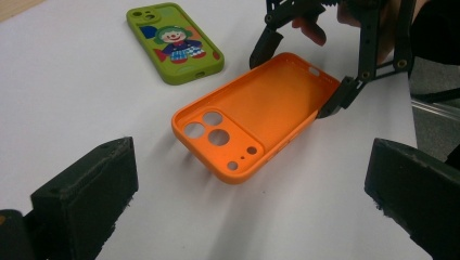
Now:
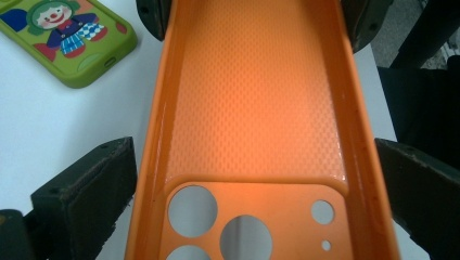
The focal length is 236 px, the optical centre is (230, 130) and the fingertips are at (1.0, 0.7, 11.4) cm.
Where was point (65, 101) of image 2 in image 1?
[159, 90]
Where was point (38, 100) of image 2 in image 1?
[141, 84]
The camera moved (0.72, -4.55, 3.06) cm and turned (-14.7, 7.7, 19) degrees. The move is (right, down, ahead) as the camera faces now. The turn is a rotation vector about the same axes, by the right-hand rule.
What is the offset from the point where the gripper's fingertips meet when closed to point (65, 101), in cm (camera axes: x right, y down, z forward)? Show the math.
Match in image 1: (159, 90)
Lens distortion: small
Corrected for the turn = (159, 90) rotated by (14.7, -7.7, -19) degrees = (95, 56)
Parallax in y = 56 - 101 = -45 px
Pixels from centre = 56 - 130 = -74 px
Depth = (focal length × move down - pixels from centre × move ahead) / parallax = (236 × (-4.55) - (-74) × 3.06) / (-45) = (-1073.8 - (-226.44)) / (-45) = -847.36 / (-45) = 18.8 cm
Right of the camera = (x - centre x) × depth / focal length = (65 - 230) × 18.8 / 236 = -13.1 cm
Down from the camera = (y - centre y) × depth / focal length = (101 - 130) × 18.8 / 236 = -2.3 cm
Offset = (right, down, depth) - fingertips = (-13.1, -2.3, 18.8) - (1.0, 0.7, 11.4) = (-14.1, -3.0, 7.4) cm
Between the fingers? no
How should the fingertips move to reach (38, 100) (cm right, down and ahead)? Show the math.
Match in image 1: (141, 84)
Lens distortion: small
Corrected for the turn = (141, 84) rotated by (14.7, -7.7, -19) degrees = (72, 55)
Parallax in y = 55 - 100 = -45 px
Pixels from centre = 55 - 130 = -75 px
Depth = (focal length × move down - pixels from centre × move ahead) / parallax = (236 × (-4.55) - (-75) × 3.06) / (-45) = (-1073.8 - (-229.5)) / (-45) = -844.3 / (-45) = 18.8 cm
Right of the camera = (x - centre x) × depth / focal length = (38 - 230) × 18.8 / 236 = -15.3 cm
Down from the camera = (y - centre y) × depth / focal length = (100 - 130) × 18.8 / 236 = -2.4 cm
Offset = (right, down, depth) - fingertips = (-15.3, -2.4, 18.8) - (1.0, 0.7, 11.4) = (-16.3, -3.1, 7.4) cm
Between the fingers? no
